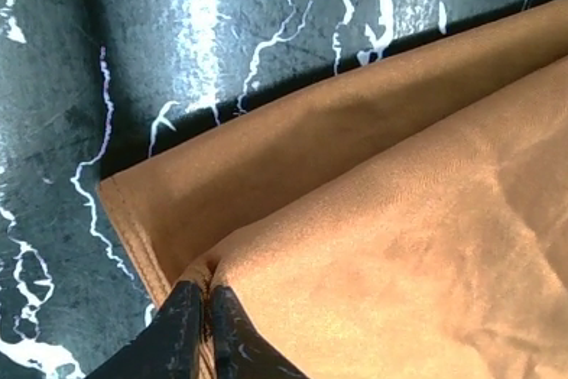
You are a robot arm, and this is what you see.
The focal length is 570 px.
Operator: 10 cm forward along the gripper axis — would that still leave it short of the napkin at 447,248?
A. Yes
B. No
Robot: B.
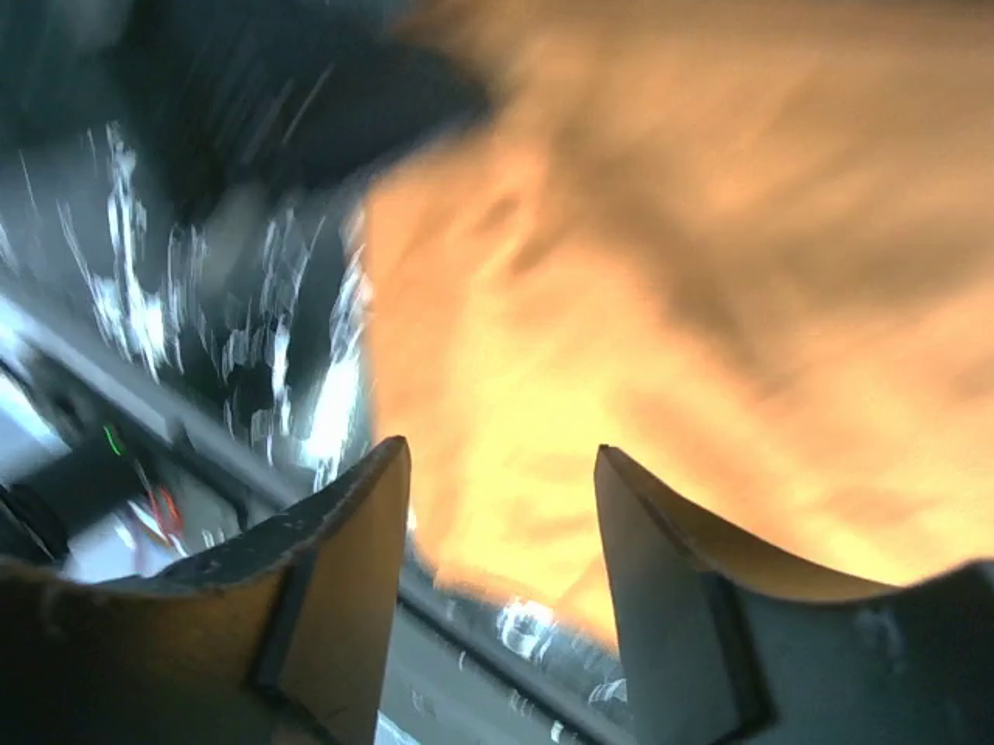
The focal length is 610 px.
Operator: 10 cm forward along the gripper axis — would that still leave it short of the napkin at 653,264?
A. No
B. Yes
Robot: A.
